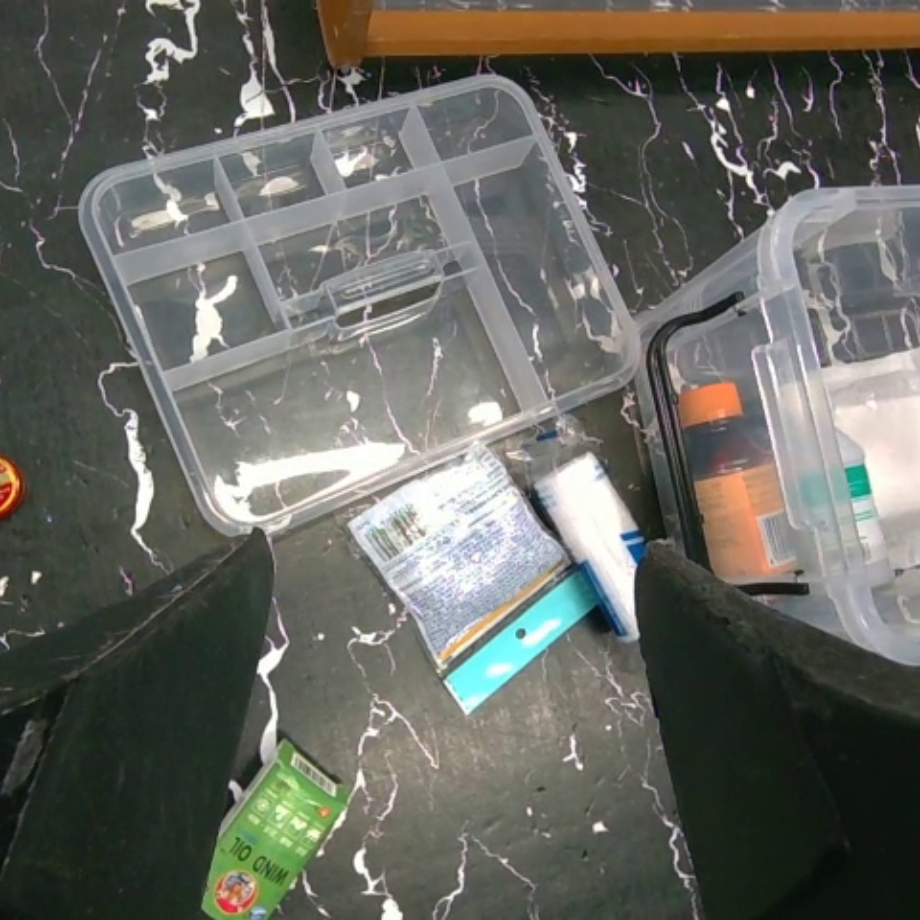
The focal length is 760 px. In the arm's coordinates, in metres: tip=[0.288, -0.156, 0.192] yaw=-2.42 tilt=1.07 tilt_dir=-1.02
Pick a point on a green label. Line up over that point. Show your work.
Green label: at (290, 805)
Going straight down, the gripper lands at: (334, 581)
Error right in the image ≈ -0.016 m
Error up in the image ≈ -0.083 m
Image right, in the arm's axes = (cos(yaw), sin(yaw)) = (cos(-2.42), sin(-2.42)) = (-0.751, -0.661)
Image up, in the arm's axes = (-sin(yaw), cos(yaw)) = (0.661, -0.751)
Move = error right · image right + error up · image up = -0.016 · (-0.751, -0.661) + (-0.083) · (0.661, -0.751) = (-0.043, 0.073) m
Goal = tip + move = (0.288, -0.156) + (-0.043, 0.073) = (0.245, -0.083) m
Distance to move = √((-0.043)² + 0.073²) = 0.085 m
Lined up to begin with (within 0.02 m)? 0.085 ≥ 0.02, so no
